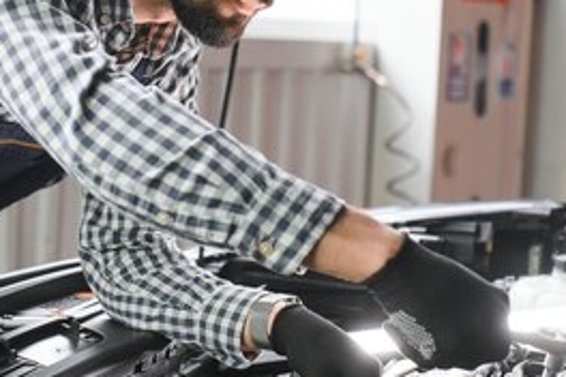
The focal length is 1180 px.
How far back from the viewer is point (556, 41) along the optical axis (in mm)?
4592

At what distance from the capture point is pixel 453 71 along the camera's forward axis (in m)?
4.12

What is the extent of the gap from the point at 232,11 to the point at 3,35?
47 centimetres

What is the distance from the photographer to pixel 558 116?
464cm

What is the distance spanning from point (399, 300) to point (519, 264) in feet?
2.73

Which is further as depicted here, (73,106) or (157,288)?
(157,288)

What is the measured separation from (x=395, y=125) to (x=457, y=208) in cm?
215

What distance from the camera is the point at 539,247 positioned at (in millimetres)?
2001

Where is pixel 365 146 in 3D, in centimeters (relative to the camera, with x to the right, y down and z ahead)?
(29, -15, 423)

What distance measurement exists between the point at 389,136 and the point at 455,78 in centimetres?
31

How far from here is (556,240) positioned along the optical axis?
2015 millimetres

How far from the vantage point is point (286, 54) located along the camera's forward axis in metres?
3.83

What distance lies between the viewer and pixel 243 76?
146 inches

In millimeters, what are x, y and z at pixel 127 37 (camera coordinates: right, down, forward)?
(-224, -218, 1684)

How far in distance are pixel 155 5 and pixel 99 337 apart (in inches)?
19.7

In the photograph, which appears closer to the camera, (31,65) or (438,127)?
(31,65)

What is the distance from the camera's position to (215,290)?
1.43 m

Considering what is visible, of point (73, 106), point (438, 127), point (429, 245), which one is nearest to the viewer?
point (73, 106)

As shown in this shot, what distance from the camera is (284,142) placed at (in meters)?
3.91

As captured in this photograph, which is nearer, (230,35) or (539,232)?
(230,35)

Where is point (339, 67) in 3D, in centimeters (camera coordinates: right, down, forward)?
(20, -42, 411)

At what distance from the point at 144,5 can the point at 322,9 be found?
2633 millimetres

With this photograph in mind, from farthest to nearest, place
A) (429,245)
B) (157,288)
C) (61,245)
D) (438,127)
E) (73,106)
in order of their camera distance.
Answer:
(438,127) > (61,245) > (429,245) > (157,288) > (73,106)
